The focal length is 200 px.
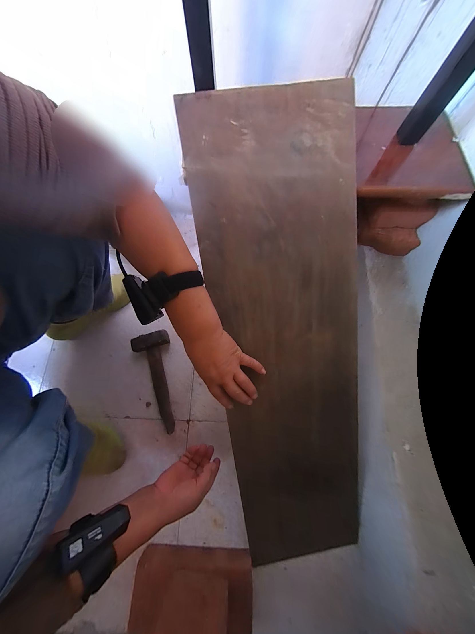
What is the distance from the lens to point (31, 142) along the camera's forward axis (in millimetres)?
152

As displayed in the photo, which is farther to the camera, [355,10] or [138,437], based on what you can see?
[138,437]

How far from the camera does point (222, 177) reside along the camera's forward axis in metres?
0.30

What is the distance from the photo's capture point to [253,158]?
0.979ft

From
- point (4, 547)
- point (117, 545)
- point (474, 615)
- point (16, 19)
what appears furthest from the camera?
point (16, 19)

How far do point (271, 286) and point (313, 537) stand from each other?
53.3 centimetres

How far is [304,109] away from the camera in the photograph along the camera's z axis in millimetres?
294

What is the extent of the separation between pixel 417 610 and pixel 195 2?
0.90 meters

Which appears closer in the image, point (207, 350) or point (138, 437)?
point (207, 350)

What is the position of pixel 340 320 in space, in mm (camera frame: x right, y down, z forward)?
(183, 7, 359)

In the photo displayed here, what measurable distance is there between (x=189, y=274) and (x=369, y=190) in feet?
1.06

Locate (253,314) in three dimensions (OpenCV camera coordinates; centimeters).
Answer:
(2.6, -0.4, 33.5)

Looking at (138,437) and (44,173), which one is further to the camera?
(138,437)

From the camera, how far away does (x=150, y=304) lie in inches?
11.28

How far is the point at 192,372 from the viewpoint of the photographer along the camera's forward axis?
21.61 inches

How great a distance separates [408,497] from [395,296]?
1.220 feet

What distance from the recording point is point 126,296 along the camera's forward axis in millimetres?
576

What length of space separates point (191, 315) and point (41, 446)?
0.21 m

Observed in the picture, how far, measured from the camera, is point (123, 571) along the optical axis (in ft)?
1.50

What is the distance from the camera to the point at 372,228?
44.2 centimetres

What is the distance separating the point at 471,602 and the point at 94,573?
0.55m

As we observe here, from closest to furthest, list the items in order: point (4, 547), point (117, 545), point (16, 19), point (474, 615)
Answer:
1. point (4, 547)
2. point (117, 545)
3. point (474, 615)
4. point (16, 19)

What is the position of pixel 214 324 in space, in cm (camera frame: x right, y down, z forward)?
(-3.4, 1.1, 29.2)
